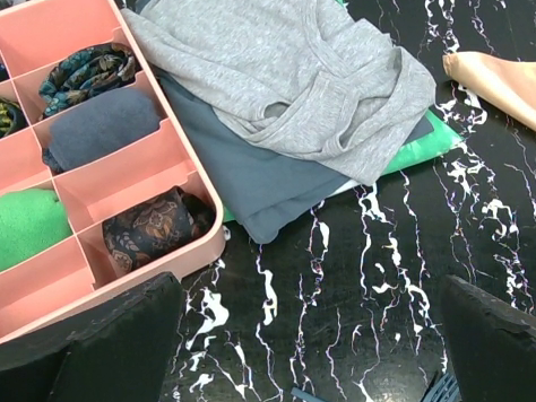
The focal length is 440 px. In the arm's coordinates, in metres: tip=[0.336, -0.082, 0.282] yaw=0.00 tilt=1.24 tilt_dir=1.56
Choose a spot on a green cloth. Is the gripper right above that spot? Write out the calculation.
Green cloth: at (26, 221)
Where the gripper would land: (302, 358)
Gap right in the picture ~ -0.224 m
Gap up in the picture ~ 0.093 m
Picture right, in the arm's axes = (cos(yaw), sin(yaw)) = (cos(0.00), sin(0.00)) = (1.000, 0.000)
Picture up, in the arm's axes = (-sin(yaw), cos(yaw)) = (0.000, 1.000)
Move = gap right * picture right + gap up * picture up = -0.224 * (1.000, 0.000) + 0.093 * (0.000, 1.000) = (-0.224, 0.093) m
Goal = tip + move = (0.336, -0.082) + (-0.224, 0.093) = (0.112, 0.011) m
Distance to move = sqrt((-0.224)**2 + 0.093**2) = 0.243 m
Lined up (within 0.02 m)? 0.243 >= 0.02, so no
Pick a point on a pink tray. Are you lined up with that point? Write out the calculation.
Pink tray: at (66, 280)
Where the gripper would land: (302, 358)
Gap right in the picture ~ -0.223 m
Gap up in the picture ~ 0.065 m
Picture right, in the arm's axes = (cos(yaw), sin(yaw)) = (cos(0.00), sin(0.00)) = (1.000, 0.000)
Picture up, in the arm's axes = (-sin(yaw), cos(yaw)) = (0.000, 1.000)
Move = gap right * picture right + gap up * picture up = -0.223 * (1.000, 0.000) + 0.065 * (0.000, 1.000) = (-0.223, 0.065) m
Goal = tip + move = (0.336, -0.082) + (-0.223, 0.065) = (0.113, -0.017) m
Distance to move = sqrt((-0.223)**2 + 0.065**2) = 0.232 m
Lined up (within 0.02 m)? 0.232 >= 0.02, so no
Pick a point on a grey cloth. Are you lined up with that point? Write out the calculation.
Grey cloth: at (308, 82)
Where the gripper would land: (302, 358)
Gap right in the picture ~ -0.002 m
Gap up in the picture ~ 0.257 m
Picture right, in the arm's axes = (cos(yaw), sin(yaw)) = (cos(0.00), sin(0.00)) = (1.000, 0.000)
Picture up, in the arm's axes = (-sin(yaw), cos(yaw)) = (0.000, 1.000)
Move = gap right * picture right + gap up * picture up = -0.002 * (1.000, 0.000) + 0.257 * (0.000, 1.000) = (-0.002, 0.257) m
Goal = tip + move = (0.336, -0.082) + (-0.002, 0.257) = (0.334, 0.175) m
Distance to move = sqrt((-0.002)**2 + 0.257**2) = 0.257 m
Lined up (within 0.02 m)? 0.257 >= 0.02, so no
